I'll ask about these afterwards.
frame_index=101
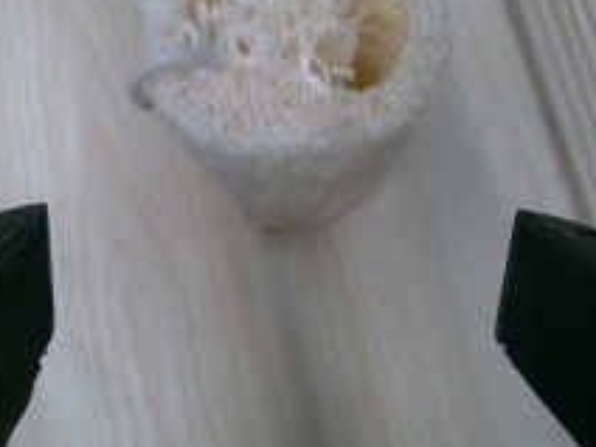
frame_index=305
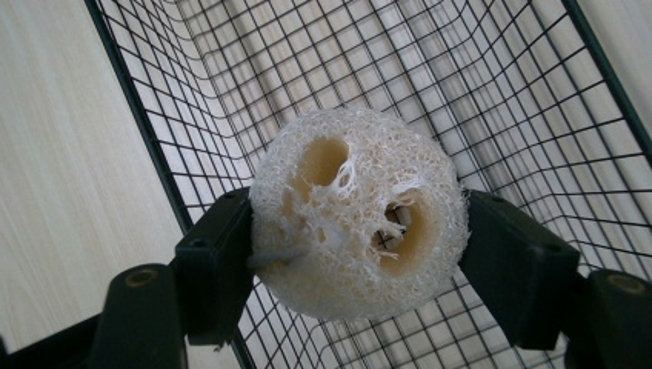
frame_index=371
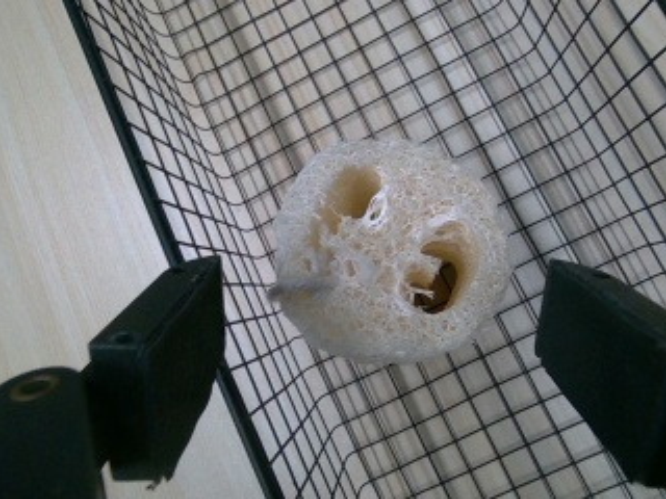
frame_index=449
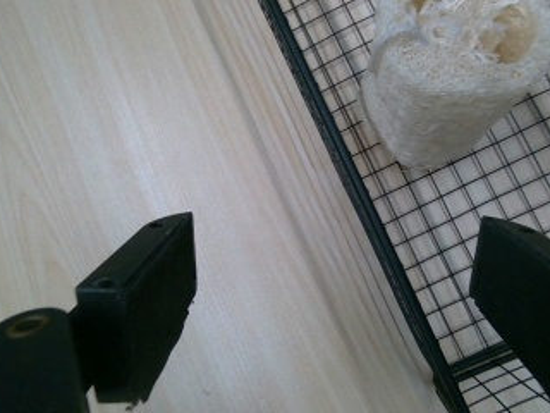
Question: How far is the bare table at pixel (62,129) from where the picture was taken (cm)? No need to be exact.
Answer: 23 cm

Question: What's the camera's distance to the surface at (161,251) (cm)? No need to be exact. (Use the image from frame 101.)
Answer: 19 cm

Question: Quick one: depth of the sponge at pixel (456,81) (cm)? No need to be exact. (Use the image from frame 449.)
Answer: 11 cm

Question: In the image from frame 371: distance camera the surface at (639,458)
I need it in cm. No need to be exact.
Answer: 7 cm

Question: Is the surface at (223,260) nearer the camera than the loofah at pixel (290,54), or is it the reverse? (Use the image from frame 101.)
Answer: The loofah at pixel (290,54)

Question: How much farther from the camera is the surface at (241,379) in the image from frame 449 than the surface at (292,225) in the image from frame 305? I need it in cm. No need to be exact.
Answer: 11 cm

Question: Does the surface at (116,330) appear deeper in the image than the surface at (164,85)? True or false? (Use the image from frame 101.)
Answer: True

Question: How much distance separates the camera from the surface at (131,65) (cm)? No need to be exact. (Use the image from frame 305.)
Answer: 21 cm

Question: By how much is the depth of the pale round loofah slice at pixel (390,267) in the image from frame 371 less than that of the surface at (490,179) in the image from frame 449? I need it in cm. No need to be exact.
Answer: 8 cm

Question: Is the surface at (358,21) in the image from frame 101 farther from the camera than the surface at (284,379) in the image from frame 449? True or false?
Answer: False

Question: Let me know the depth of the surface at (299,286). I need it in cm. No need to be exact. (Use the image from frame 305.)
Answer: 9 cm

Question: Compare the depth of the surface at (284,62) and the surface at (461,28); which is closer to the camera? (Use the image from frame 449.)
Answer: The surface at (461,28)

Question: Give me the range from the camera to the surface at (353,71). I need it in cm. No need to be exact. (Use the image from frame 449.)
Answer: 20 cm

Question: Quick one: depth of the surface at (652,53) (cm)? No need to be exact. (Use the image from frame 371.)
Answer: 18 cm

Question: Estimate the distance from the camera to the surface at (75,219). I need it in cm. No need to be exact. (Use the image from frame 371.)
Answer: 22 cm

